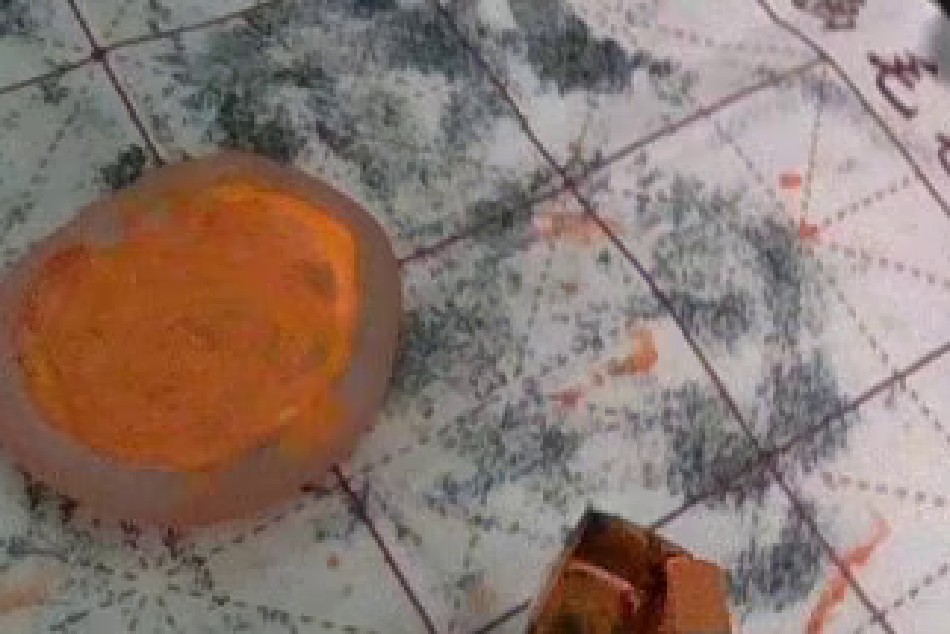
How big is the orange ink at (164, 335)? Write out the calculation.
True size ≈ 8.0 cm
Opposite edges: (22, 367), (359, 293)
Size in pixels = √((359 − 22)² + (367 − 293)²) = 345 px
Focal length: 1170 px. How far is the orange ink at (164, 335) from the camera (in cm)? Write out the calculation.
Distance from the camera = focal length × true size / size in pixels = 1170 × 8.0 / 345 = 27.1 cm
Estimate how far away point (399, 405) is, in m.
0.303
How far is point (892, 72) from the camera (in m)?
0.380
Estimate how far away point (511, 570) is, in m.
0.286
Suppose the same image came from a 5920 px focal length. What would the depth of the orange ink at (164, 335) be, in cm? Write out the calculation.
Distance from the camera = focal length × true size / size in pixels = 5920 × 8.0 / 345 = 137.3 cm
